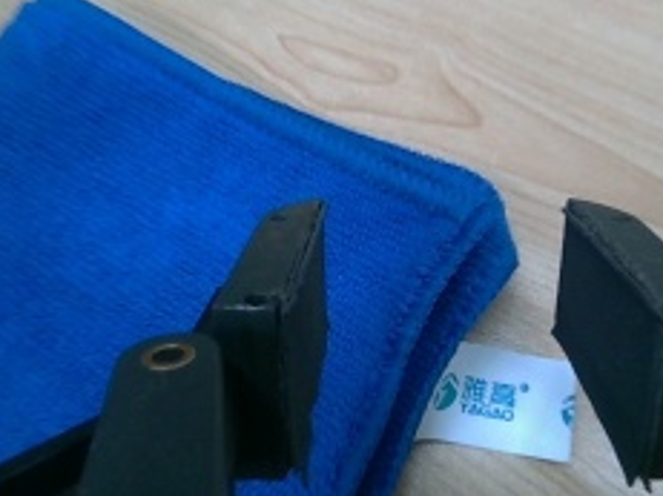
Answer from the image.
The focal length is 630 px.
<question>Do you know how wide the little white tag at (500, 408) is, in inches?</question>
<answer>around 1.1 inches</answer>
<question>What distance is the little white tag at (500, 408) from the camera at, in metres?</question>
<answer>around 0.129 metres</answer>
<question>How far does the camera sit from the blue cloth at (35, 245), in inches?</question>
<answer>around 5.8 inches</answer>
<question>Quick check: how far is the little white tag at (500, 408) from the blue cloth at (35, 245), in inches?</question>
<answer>around 4.5 inches</answer>
